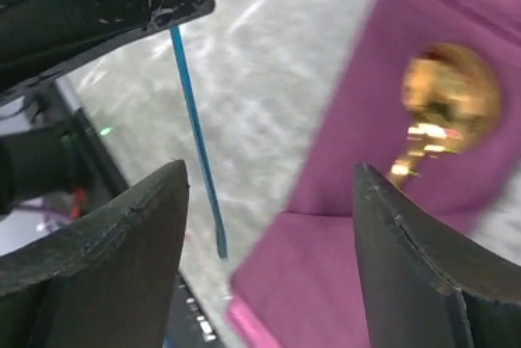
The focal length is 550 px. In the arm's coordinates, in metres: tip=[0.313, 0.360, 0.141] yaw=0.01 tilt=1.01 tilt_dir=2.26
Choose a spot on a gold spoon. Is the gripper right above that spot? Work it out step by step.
Gold spoon: at (451, 91)
Spot straight below the gripper: (452, 128)
Offset right in the picture ≈ 0.002 m
Offset up in the picture ≈ 0.015 m
Picture right, in the arm's axes = (cos(yaw), sin(yaw)) = (cos(0.01), sin(0.01)) = (1.000, 0.010)
Picture up, in the arm's axes = (-sin(yaw), cos(yaw)) = (-0.010, 1.000)
Move = offset right · picture right + offset up · picture up = 0.002 · (1.000, 0.010) + 0.015 · (-0.010, 1.000) = (0.002, 0.015) m
New position = tip + move = (0.313, 0.360) + (0.002, 0.015) = (0.315, 0.375) m
Length of the move = √(0.002² + 0.015²) = 0.015 m
Lined up (within 0.02 m)? 0.015 < 0.02, so yes
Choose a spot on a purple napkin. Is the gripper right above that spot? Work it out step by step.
Purple napkin: at (296, 308)
Spot straight below the gripper: (452, 128)
Offset right in the picture ≈ -0.088 m
Offset up in the picture ≈ -0.112 m
Picture right, in the arm's axes = (cos(yaw), sin(yaw)) = (cos(0.01), sin(0.01)) = (1.000, 0.010)
Picture up, in the arm's axes = (-sin(yaw), cos(yaw)) = (-0.010, 1.000)
Move = offset right · picture right + offset up · picture up = -0.088 · (1.000, 0.010) + (-0.112) · (-0.010, 1.000) = (-0.087, -0.113) m
New position = tip + move = (0.313, 0.360) + (-0.087, -0.113) = (0.226, 0.247) m
Length of the move = √((-0.087)² + (-0.113)²) = 0.143 m
Lined up (within 0.02 m)? 0.143 ≥ 0.02, so no
